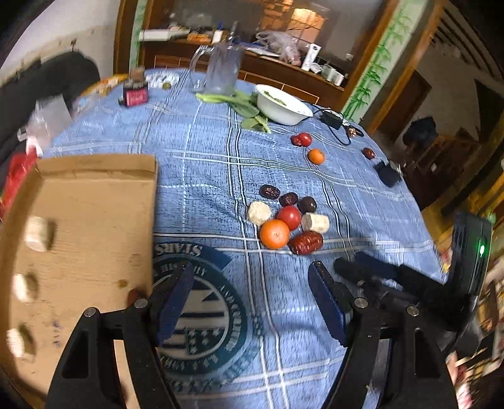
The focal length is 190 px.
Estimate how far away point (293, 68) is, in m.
0.741
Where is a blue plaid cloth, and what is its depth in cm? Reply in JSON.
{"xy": [214, 165], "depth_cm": 28.0}
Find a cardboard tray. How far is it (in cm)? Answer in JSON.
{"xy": [98, 202], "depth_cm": 18.1}
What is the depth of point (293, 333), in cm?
16.4
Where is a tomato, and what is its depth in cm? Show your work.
Pixel: (273, 233)
Edges: (259, 234), (289, 234)
Size in the image = 289 − 259 = 30 px
Real size ≈ 3.3 cm
Distance = focal length × real size ÷ size in the image = 190 × 3.3 ÷ 30 = 20.9 cm
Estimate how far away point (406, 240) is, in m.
0.323
